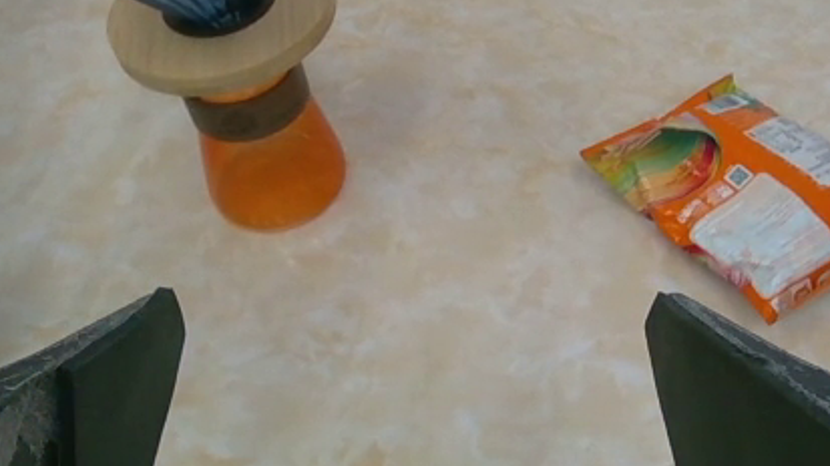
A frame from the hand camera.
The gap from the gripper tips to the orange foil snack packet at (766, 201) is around 33.9 cm.
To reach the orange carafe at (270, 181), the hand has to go left.
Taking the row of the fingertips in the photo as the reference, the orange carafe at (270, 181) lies above it.
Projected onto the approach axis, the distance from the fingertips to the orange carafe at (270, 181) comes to 23.0 cm.
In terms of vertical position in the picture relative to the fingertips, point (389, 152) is further up.
